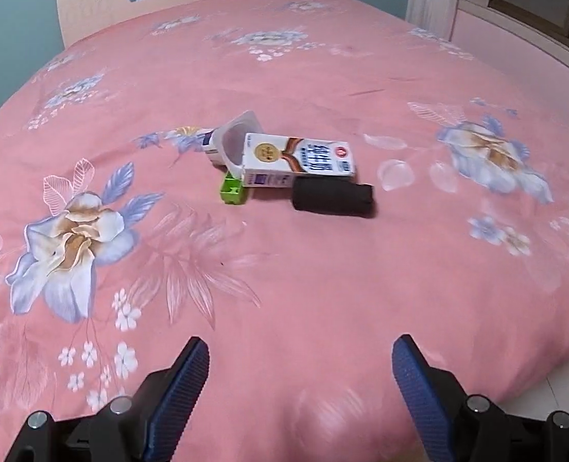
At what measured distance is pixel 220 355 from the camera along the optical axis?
222mm

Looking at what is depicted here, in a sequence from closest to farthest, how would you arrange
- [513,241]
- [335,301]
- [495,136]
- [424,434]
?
1. [424,434]
2. [335,301]
3. [513,241]
4. [495,136]

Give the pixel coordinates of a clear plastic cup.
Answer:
(230,141)

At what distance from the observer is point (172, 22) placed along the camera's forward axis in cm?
118.1

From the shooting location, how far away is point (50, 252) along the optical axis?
0.321 m

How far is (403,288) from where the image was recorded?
0.247 meters

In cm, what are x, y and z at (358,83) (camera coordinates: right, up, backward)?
(13.9, 29.2, -55.9)

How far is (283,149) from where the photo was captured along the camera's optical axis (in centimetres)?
33.6

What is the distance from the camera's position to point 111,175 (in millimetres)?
393

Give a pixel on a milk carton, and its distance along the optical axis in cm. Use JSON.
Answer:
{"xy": [300, 160], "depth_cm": 33.5}

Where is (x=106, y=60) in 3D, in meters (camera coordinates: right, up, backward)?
(-0.651, 0.636, -0.899)

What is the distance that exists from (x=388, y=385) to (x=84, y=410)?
24.9 cm

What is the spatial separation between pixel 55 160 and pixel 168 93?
0.851ft

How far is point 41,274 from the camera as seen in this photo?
29.5 centimetres

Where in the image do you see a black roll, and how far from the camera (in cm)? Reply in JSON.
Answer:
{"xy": [333, 198], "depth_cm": 32.3}

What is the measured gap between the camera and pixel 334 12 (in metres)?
1.147

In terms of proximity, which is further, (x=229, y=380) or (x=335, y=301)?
(x=335, y=301)

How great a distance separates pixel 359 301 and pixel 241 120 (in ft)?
0.767

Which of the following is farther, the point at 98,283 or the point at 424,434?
the point at 98,283

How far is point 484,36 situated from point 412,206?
71.03 inches
